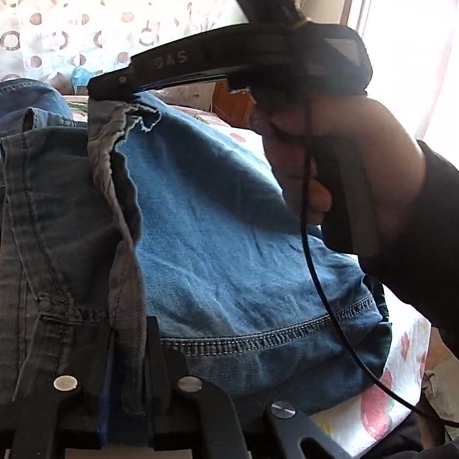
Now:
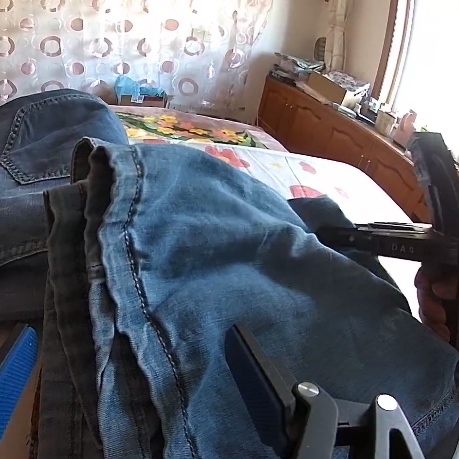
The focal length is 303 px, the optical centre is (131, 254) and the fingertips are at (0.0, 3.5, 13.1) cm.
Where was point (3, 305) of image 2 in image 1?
out of view
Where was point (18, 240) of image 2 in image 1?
out of view
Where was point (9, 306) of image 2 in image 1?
out of view
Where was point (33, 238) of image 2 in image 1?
out of view
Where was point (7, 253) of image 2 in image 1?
out of view
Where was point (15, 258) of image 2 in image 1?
out of view
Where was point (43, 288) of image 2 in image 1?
[1, 209]
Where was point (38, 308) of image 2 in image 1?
out of view
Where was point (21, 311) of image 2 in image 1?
out of view
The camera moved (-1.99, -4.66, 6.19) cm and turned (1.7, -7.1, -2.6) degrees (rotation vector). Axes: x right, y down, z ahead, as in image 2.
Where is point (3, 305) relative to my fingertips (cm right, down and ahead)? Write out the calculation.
In image 1: out of view, so can't triangulate
Depth ≈ 15.3 cm
Right of the camera ≈ -7.0 cm
Down from the camera ≈ 2.8 cm
Offset = (right, down, depth) - fingertips = (-7.0, 2.8, 15.3) - (0.0, 3.5, 13.1) = (-7.0, -0.7, 2.2) cm
Between the fingers? no
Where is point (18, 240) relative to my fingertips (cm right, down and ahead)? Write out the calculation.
In image 1: out of view, so can't triangulate
Depth ≈ 15.8 cm
Right of the camera ≈ -6.2 cm
Down from the camera ≈ -0.7 cm
Offset = (right, down, depth) - fingertips = (-6.2, -0.7, 15.8) - (0.0, 3.5, 13.1) = (-6.2, -4.2, 2.7) cm
Between the fingers? no
